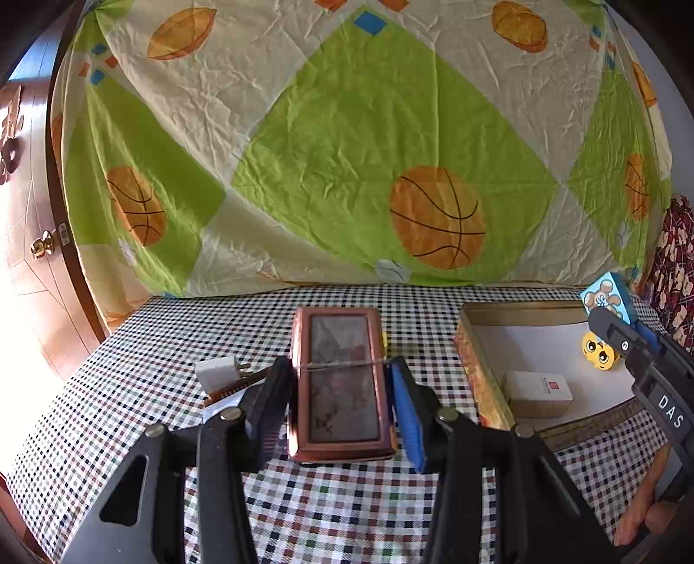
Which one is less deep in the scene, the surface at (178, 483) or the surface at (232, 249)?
the surface at (178, 483)

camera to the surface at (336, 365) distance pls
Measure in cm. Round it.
about 11 cm

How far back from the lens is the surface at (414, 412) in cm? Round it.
about 8 cm

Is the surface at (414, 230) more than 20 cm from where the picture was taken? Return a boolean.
true

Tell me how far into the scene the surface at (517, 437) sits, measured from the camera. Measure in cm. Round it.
about 6 cm

